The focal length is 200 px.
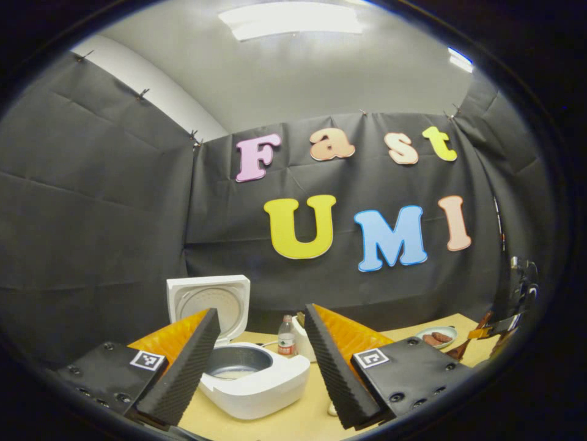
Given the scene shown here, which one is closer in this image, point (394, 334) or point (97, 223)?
point (97, 223)

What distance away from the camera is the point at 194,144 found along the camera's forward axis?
1.308 metres

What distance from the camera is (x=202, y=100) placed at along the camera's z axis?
2.113 meters

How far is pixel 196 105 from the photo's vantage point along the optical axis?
210.0 centimetres

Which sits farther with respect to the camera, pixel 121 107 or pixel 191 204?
pixel 191 204

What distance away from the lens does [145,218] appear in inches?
30.69

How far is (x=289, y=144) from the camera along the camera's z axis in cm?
109.5

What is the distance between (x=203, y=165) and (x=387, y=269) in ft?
4.394

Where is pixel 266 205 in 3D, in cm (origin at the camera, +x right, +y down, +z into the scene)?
(-13.6, -8.8, 99.6)

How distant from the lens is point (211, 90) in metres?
1.941

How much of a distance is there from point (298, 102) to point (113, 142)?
7.952 feet

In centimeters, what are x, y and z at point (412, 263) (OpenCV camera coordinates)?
(58.4, 22.7, 79.8)

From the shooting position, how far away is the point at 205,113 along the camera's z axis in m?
2.336

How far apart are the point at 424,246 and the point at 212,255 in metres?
1.126

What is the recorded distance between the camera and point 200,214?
1.098 meters

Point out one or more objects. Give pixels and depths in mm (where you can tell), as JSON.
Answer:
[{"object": "upright lid", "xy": [209, 299], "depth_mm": 479}, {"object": "open rice cooker", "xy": [255, 383]}]

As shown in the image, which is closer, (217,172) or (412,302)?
(412,302)

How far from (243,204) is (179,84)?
240.9 cm
